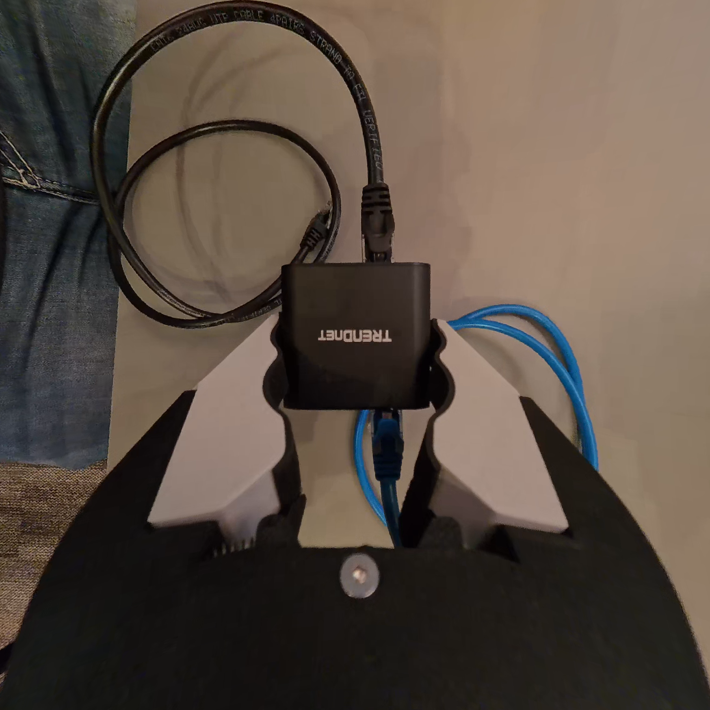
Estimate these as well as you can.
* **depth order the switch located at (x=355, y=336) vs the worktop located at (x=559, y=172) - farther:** worktop
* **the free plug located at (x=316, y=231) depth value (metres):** 0.221
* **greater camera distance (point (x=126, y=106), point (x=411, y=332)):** point (x=126, y=106)
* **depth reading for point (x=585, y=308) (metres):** 0.219
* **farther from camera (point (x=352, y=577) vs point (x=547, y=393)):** point (x=547, y=393)
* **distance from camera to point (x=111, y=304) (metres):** 0.278
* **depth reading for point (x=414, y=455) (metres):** 0.218
